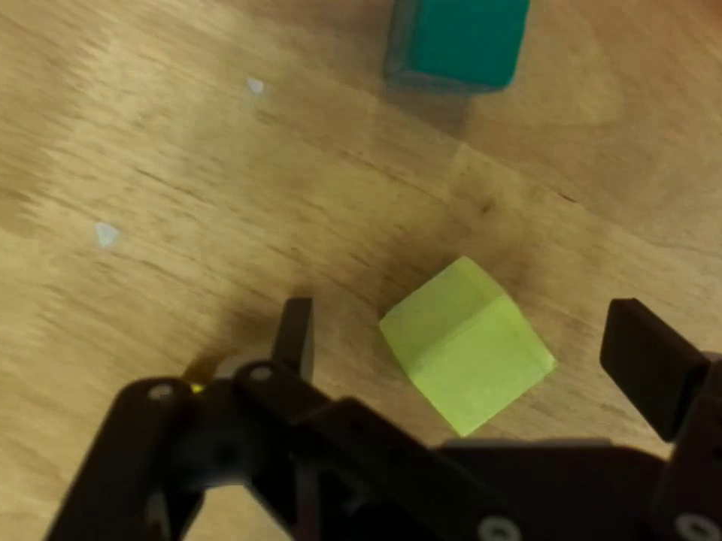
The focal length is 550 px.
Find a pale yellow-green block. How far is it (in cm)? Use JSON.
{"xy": [476, 356], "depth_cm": 14.3}
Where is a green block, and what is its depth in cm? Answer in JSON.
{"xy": [468, 40], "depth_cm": 11.9}
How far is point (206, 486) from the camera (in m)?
0.113
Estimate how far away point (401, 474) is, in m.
0.079
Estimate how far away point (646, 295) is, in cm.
18.0
